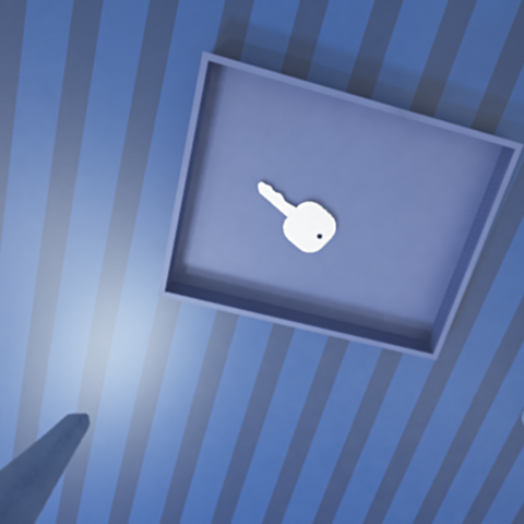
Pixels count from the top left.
Looking down the gripper's axis, the fingertips are behind pixel (x=435, y=35) by 168mm.
The tray at (x=371, y=190) lies to the gripper's right.
The lateral shift required before the jaws line up with pixel (x=295, y=2) is 5mm to the left.
To bring the tool in line with pixel (x=32, y=138), nudge it left.
The lateral move that lines the hand up with pixel (x=435, y=35) is 64mm to the right.
